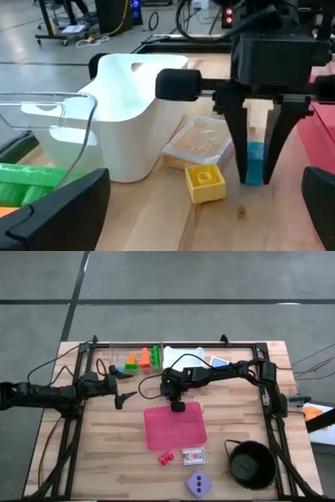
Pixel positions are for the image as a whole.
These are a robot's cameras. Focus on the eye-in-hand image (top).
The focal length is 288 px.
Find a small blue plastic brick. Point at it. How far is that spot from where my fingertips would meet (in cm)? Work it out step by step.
Where the fingertips would meet: at (208, 179), depth ≈ 11.0 cm
Small blue plastic brick: at (253, 163), depth ≈ 27.8 cm
Forward = object depth − fingertip depth = 27.8 − 11.0 = 16.8 cm
Right of the fingertips ≈ 6.0 cm
Down from the fingertips ≈ 1.5 cm
Distance = √(forward² + right² + down²) = √(16.8² + 6.0² + 1.5²) = 17.9 cm
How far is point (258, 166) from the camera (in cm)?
27.9
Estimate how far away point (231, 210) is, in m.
0.266
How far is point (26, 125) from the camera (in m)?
0.284
